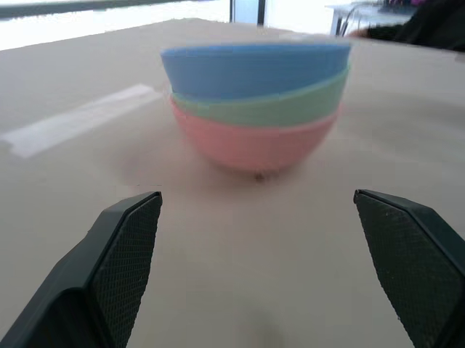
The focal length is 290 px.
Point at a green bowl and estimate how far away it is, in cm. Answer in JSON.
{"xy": [290, 104], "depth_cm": 18.2}
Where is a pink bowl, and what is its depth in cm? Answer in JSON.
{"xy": [251, 143], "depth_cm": 19.6}
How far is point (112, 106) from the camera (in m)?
0.367
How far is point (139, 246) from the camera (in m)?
0.079
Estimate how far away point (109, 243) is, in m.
0.065
